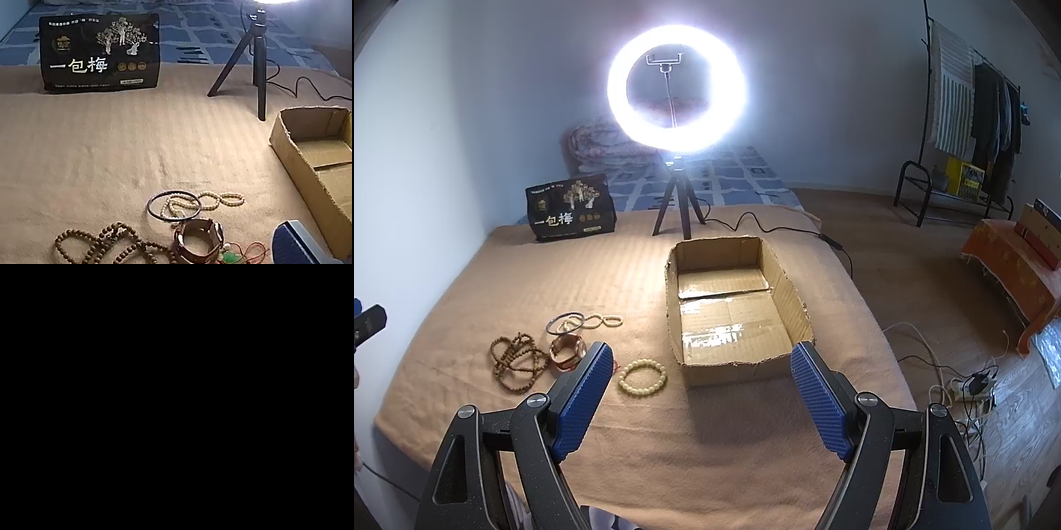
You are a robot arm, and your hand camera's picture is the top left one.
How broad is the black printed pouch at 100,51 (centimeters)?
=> Measured across, the black printed pouch at 100,51 comes to 15.1 centimeters.
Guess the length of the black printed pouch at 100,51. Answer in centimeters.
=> The span of the black printed pouch at 100,51 along its longest direction is 23.3 centimeters.
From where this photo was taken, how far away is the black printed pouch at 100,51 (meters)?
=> In this image, the depth of the black printed pouch at 100,51 is roughly 0.636 meters.
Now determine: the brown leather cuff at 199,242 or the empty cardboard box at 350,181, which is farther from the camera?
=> As for the brown leather cuff at 199,242 and the empty cardboard box at 350,181, the farther away is the empty cardboard box.
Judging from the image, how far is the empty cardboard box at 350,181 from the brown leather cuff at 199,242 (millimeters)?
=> Taking depth into account, the empty cardboard box at 350,181 and the brown leather cuff at 199,242 are 279 millimeters apart.
